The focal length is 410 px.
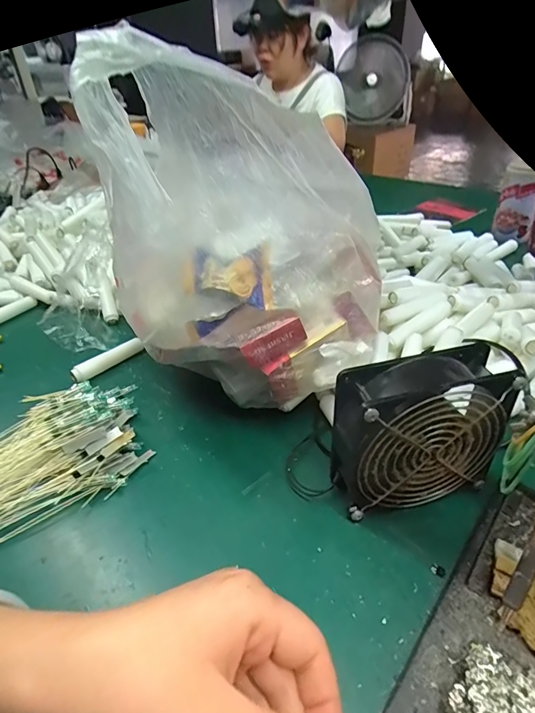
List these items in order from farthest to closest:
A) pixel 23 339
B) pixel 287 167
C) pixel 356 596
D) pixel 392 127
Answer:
1. pixel 392 127
2. pixel 23 339
3. pixel 287 167
4. pixel 356 596

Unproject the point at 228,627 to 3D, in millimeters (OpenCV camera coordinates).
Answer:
(-16, 110, 168)

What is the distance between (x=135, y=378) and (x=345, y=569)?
299mm

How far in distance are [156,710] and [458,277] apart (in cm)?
53.0

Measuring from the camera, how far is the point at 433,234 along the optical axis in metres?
0.69

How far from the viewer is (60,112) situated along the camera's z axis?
0.79 metres

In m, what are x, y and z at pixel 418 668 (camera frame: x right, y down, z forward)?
(0.085, 0.175, 0.232)

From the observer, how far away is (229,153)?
27.2 cm

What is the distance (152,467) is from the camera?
14.49 inches

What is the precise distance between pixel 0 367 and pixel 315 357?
0.37m

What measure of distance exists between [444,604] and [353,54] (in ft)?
7.88

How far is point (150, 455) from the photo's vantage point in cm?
37.5

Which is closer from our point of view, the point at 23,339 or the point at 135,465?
the point at 135,465

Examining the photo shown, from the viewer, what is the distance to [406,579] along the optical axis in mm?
282

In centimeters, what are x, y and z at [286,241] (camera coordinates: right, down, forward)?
(1.5, -9.2, 33.3)

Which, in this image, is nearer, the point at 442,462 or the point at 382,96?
the point at 442,462

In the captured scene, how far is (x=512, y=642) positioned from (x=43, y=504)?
334 mm

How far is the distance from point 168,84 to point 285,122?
7.8cm

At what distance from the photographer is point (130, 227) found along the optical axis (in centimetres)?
26.6

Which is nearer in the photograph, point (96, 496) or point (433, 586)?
point (433, 586)

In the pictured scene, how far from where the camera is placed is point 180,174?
28.2 centimetres

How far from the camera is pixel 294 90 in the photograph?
1.08 m

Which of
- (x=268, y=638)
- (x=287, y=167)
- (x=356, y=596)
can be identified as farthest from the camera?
(x=287, y=167)
